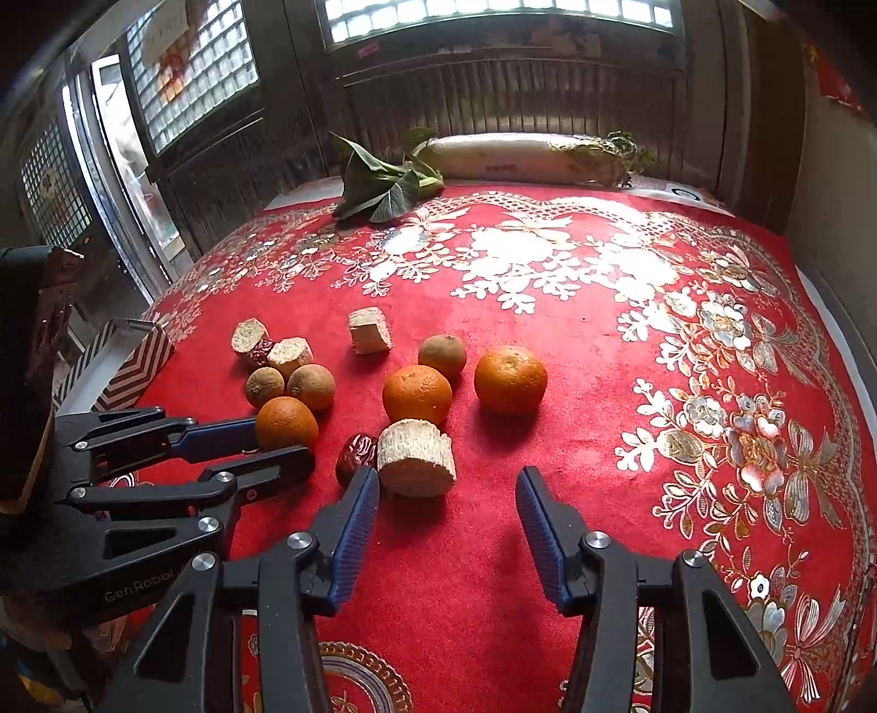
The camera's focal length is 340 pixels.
From the image, the width of the pale cut chunk at (415, 459) is estimated at 30 mm.
Comparing the red date at (360, 449) and the tan chunk at (370, 333), the more distant object is the tan chunk.
